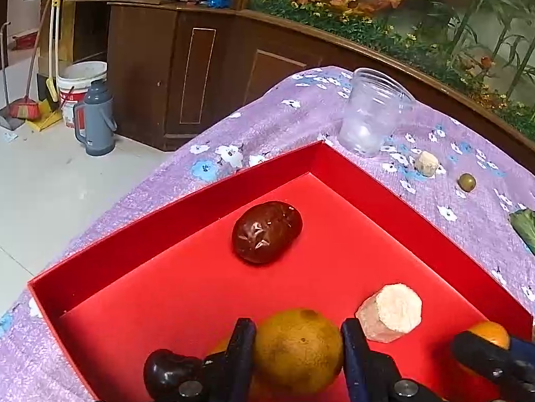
**Question:** The dark red fruit at <266, 232> won't move. To reach it, does the pale peeled chunk go up or down in the image?
**Answer:** up

**Question:** Would a person carrying the pale peeled chunk over to the small dark fruit at <169, 372> have to move it toward the right or the left side of the photo?
**Answer:** left

**Question:** Looking at this image, is the dark red fruit at <266, 232> placed to the right or the left of the red tray at <177, 227>?
**Answer:** right

